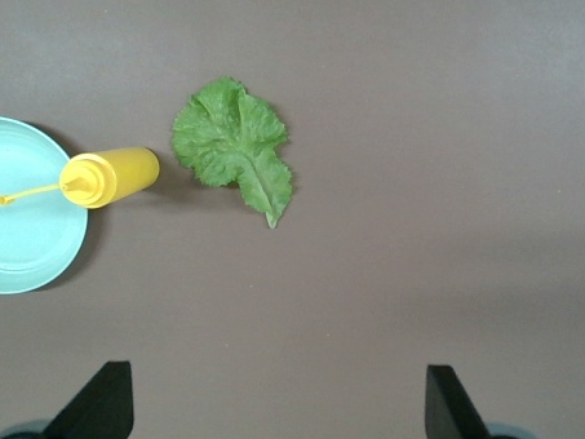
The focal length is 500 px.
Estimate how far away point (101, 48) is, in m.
0.544
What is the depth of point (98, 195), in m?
0.416
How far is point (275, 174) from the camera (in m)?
0.555
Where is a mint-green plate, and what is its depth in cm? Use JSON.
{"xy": [10, 249], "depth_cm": 56.9}
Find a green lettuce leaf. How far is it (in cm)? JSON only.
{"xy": [229, 133], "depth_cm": 54.8}
